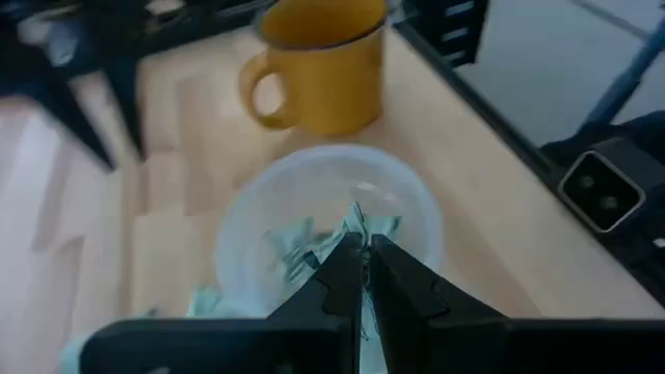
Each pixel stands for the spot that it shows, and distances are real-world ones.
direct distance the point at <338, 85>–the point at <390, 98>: 0.08 meters
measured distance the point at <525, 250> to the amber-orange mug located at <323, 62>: 0.19 meters
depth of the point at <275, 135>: 0.33 meters
